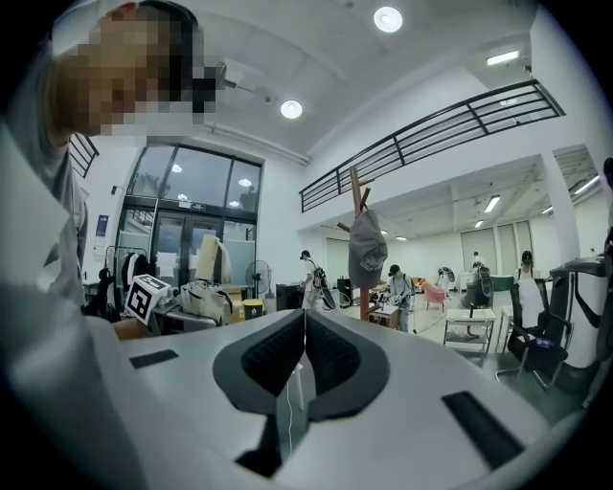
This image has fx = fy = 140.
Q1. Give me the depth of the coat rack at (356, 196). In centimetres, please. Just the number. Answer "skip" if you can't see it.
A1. 53

